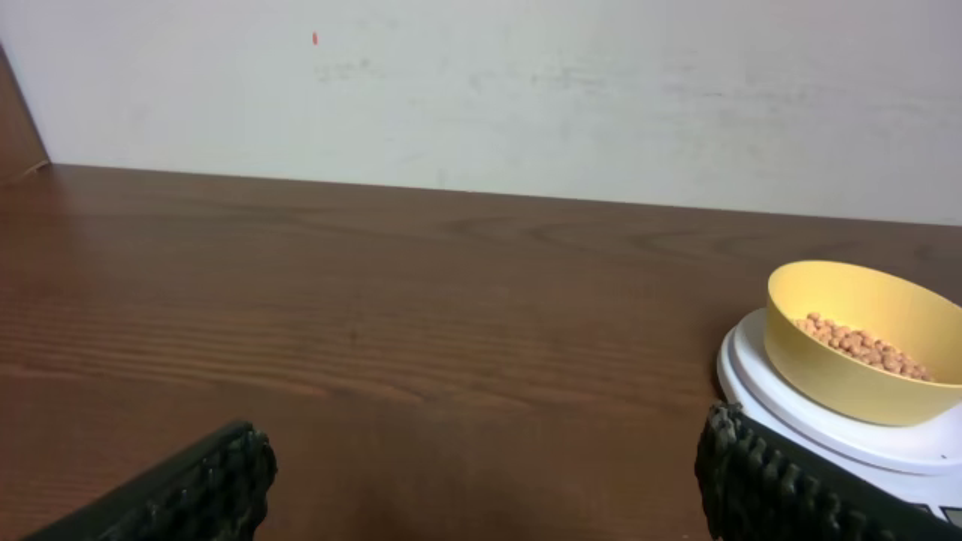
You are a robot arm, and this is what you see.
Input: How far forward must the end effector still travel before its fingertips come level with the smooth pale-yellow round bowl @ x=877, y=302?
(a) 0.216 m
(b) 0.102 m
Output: (a)
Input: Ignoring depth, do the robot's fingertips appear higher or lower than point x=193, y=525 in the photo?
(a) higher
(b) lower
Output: (a)
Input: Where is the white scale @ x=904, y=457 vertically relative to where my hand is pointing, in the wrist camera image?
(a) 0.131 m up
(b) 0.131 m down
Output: (b)
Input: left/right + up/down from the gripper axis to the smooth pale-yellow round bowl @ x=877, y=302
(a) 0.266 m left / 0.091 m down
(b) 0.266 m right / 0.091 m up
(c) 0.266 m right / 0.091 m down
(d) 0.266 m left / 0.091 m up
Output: (c)
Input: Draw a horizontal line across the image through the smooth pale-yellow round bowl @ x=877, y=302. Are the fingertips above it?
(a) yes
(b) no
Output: (b)
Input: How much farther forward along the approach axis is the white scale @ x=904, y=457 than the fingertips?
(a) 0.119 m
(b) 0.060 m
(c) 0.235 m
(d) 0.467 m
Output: (a)
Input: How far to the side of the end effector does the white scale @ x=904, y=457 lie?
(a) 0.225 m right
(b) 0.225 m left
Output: (a)
